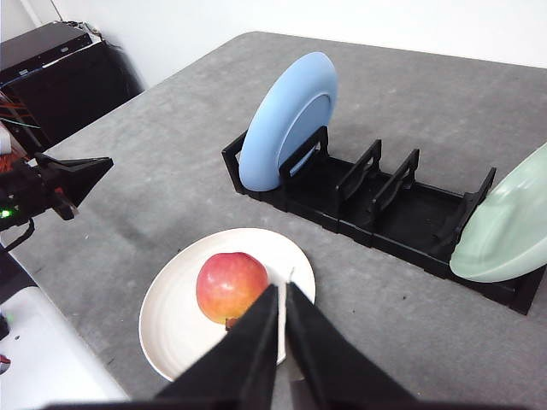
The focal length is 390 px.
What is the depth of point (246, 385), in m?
0.070
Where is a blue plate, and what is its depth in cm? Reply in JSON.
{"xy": [297, 106], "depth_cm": 44.1}
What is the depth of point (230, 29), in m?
1.133
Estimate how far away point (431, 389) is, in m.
0.348
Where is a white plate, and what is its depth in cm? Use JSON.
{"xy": [177, 333], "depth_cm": 42.8}
